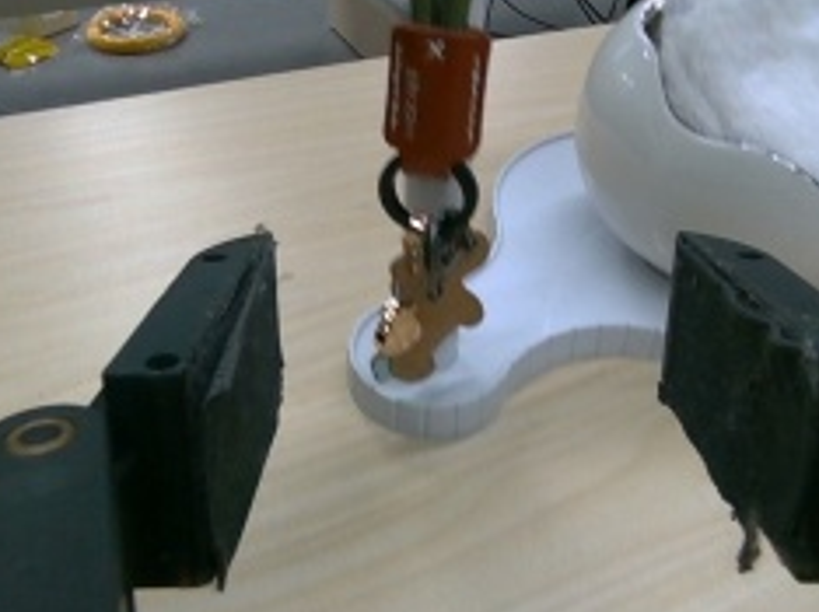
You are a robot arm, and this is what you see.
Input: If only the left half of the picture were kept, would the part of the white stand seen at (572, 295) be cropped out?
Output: Yes
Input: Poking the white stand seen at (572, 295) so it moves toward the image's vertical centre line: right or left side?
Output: Right
